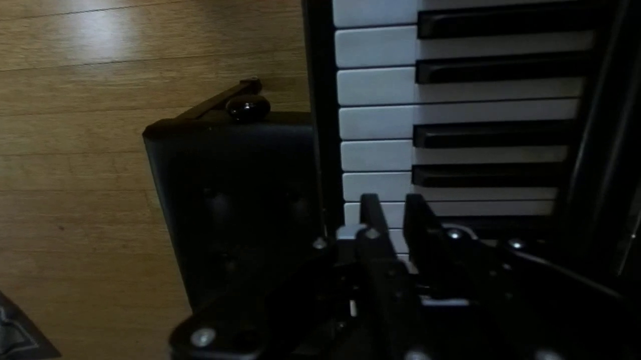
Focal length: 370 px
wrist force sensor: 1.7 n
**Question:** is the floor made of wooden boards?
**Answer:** yes, it looks like wooden boards.

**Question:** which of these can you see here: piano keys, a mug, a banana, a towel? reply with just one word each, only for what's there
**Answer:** keys

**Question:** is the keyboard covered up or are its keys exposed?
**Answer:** its keys are exposed.

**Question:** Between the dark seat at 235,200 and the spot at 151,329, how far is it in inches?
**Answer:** 49.3 inches

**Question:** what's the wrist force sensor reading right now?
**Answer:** 1.7 n

